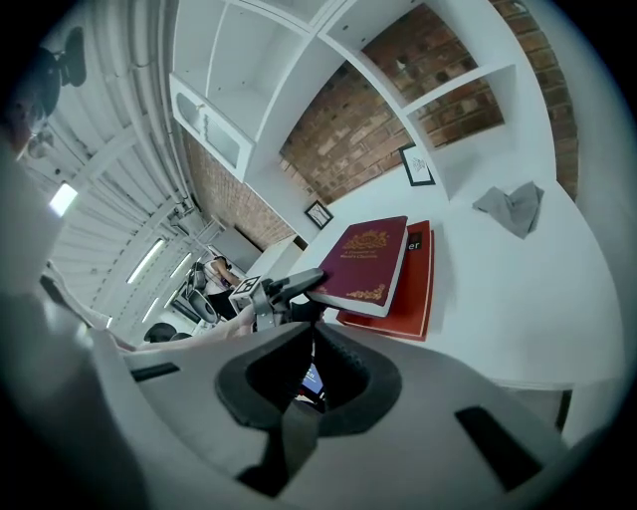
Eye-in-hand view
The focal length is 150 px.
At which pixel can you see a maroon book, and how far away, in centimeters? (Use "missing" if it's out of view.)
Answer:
(x=370, y=262), 24.8cm
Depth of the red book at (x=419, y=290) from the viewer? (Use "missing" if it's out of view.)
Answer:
21.3cm
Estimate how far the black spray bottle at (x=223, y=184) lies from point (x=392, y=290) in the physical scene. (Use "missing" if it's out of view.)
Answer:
missing
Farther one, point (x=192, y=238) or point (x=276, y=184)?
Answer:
Point (x=192, y=238)
